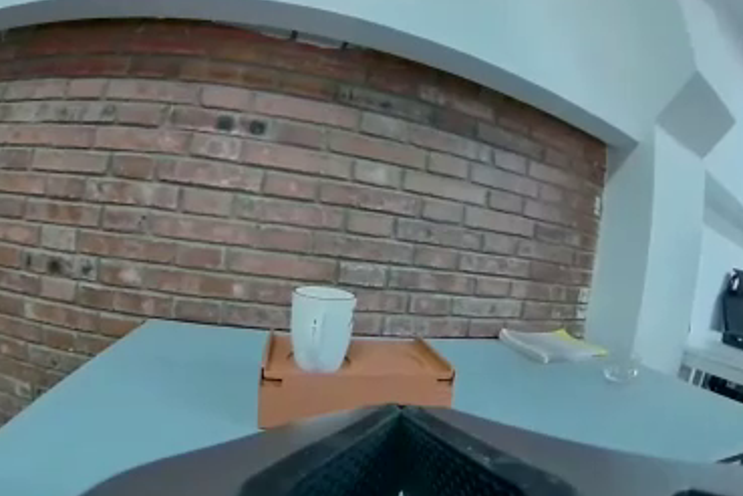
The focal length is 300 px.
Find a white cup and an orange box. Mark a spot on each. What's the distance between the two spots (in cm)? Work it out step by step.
White cup: pixel (325, 325), depth ≈ 32.5 cm
Orange box: pixel (359, 378), depth ≈ 33.9 cm
Gap in the image plane ≈ 7.4 cm
Depth gap = 33.9 − 32.5 = 1.4 cm
Straight-line distance = √(gap in the image plane² + depth gap²) = √(7.4² + 1.4²) = 7.5 cm
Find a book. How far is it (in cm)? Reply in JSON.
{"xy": [556, 343], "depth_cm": 75.3}
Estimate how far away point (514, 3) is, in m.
0.59
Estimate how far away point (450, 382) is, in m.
0.37
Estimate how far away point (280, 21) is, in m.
0.51
